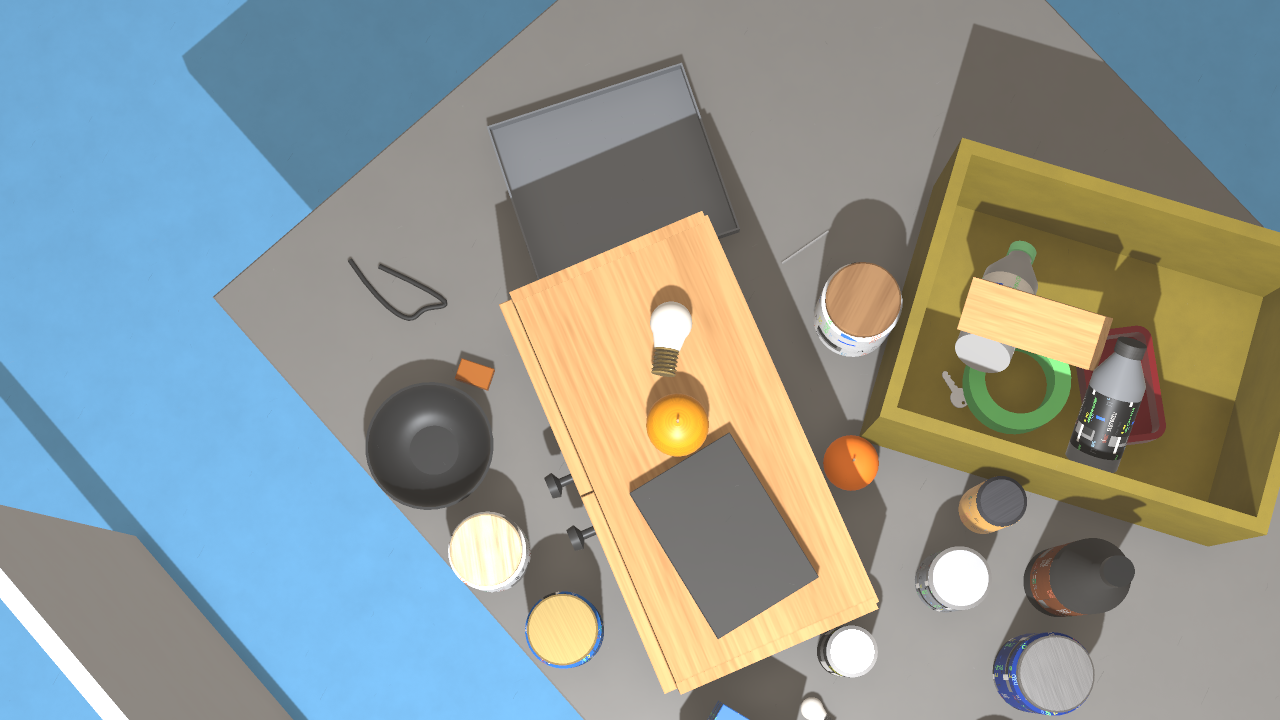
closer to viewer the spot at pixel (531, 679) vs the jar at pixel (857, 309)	The jar at pixel (857, 309).
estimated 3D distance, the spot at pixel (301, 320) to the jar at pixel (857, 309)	62 cm.
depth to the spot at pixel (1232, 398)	228 cm.
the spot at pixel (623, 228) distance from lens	231 cm.
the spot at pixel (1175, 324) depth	229 cm.
